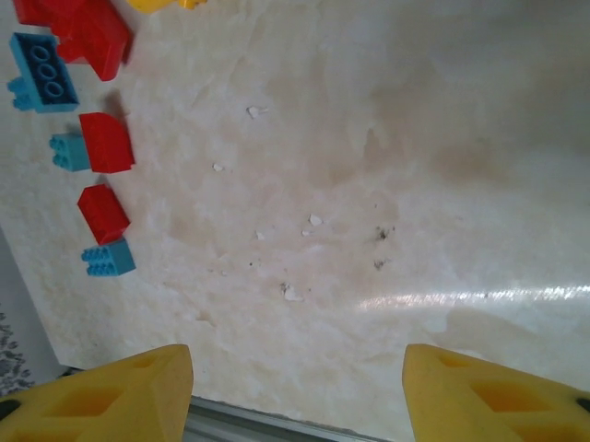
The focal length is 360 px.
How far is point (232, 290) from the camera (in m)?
0.27
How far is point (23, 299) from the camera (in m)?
0.69
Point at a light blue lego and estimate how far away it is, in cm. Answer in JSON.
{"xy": [112, 260], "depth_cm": 34.7}
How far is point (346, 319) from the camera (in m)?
0.21
